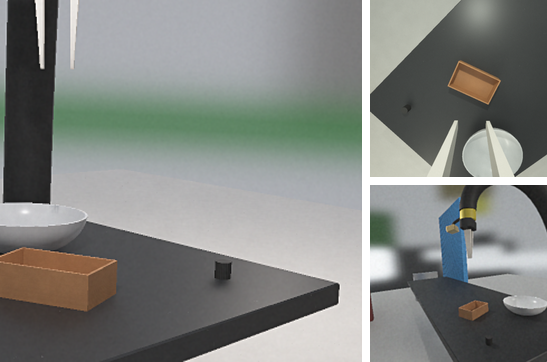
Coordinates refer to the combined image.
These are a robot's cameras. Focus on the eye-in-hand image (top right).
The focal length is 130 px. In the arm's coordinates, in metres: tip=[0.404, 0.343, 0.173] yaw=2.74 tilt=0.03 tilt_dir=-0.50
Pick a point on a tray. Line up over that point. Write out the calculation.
Tray: pixel (474, 82)
Spot straight below the gripper: (474, 78)
Error right in the picture ≈ -0.002 m
Error up in the picture ≈ -0.012 m
Picture right, in the arm's axes = (cos(yaw), sin(yaw)) = (cos(2.74), sin(2.74)) = (-0.920, 0.391)
Picture up, in the arm's axes = (-sin(yaw), cos(yaw)) = (-0.391, -0.920)
Move = error right * picture right + error up * picture up = -0.002 * (-0.920, 0.391) + (-0.012) * (-0.391, -0.920) = (0.007, 0.010) m
New position = tip + move = (0.404, 0.343) + (0.007, 0.010) = (0.411, 0.353) m
Distance to move = sqrt(0.007^2 + 0.010^2) = 0.012 m
Lined up to begin with (within 0.02 m)? 0.012 < 0.02, so yes
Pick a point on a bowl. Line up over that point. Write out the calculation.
Bowl: pixel (481, 154)
Spot straight below the gripper: (474, 78)
Error right in the picture ≈ 0.026 m
Error up in the picture ≈ -0.258 m
Picture right, in the arm's axes = (cos(yaw), sin(yaw)) = (cos(2.74), sin(2.74)) = (-0.920, 0.391)
Picture up, in the arm's axes = (-sin(yaw), cos(yaw)) = (-0.391, -0.920)
Move = error right * picture right + error up * picture up = 0.026 * (-0.920, 0.391) + (-0.258) * (-0.391, -0.920) = (0.077, 0.248) m
New position = tip + move = (0.404, 0.343) + (0.077, 0.248) = (0.481, 0.591) m
Distance to move = sqrt(0.077^2 + 0.248^2) = 0.260 m
Lined up to begin with (within 0.02 m)? 0.260 >= 0.02, so no
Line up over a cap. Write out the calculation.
Cap: pixel (406, 108)
Spot straight below the gripper: (474, 78)
Error right in the picture ≈ -0.206 m
Error up in the picture ≈ -0.094 m
Picture right, in the arm's axes = (cos(yaw), sin(yaw)) = (cos(2.74), sin(2.74)) = (-0.920, 0.391)
Picture up, in the arm's axes = (-sin(yaw), cos(yaw)) = (-0.391, -0.920)
Move = error right * picture right + error up * picture up = -0.206 * (-0.920, 0.391) + (-0.094) * (-0.391, -0.920) = (0.226, 0.006) m
New position = tip + move = (0.404, 0.343) + (0.226, 0.006) = (0.630, 0.349) m
Distance to move = sqrt(0.226^2 + 0.006^2) = 0.226 m
Lined up to begin with (within 0.02 m)? 0.226 >= 0.02, so no
